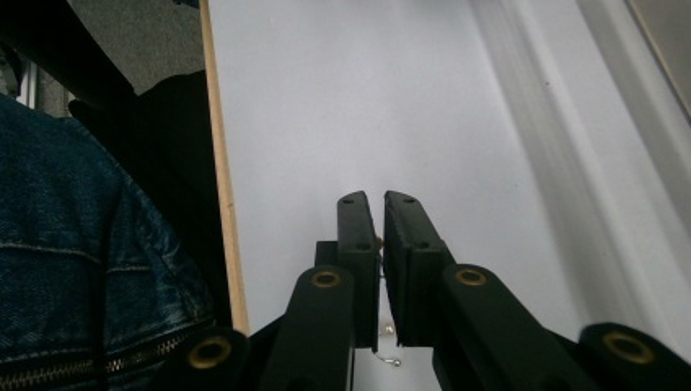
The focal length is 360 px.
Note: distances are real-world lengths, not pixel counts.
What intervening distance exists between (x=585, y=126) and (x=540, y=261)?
57 mm

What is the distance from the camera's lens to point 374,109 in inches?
5.90

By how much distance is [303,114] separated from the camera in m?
0.153

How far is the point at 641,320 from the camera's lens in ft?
0.396

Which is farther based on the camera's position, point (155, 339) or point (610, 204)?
point (155, 339)

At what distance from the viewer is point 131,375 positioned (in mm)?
191

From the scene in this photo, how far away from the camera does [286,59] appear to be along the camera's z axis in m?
0.161

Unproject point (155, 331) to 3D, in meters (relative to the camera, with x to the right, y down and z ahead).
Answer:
(-0.105, 0.076, 0.196)

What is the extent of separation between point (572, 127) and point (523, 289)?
0.218ft

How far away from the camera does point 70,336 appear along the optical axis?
15.6 cm

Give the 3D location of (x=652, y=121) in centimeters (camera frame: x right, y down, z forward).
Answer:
(11.9, -2.9, 13.6)

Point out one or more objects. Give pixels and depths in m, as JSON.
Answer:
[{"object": "little hook", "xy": [391, 360], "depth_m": 0.127}, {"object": "blue denim sleeve", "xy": [74, 269], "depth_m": 0.168}]

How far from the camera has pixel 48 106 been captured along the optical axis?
39.57 inches

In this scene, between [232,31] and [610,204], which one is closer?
[610,204]

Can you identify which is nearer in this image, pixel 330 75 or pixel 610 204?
pixel 610 204

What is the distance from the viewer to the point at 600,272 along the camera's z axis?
0.125 metres

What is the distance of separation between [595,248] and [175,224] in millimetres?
231

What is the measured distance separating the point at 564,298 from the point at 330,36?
143 millimetres
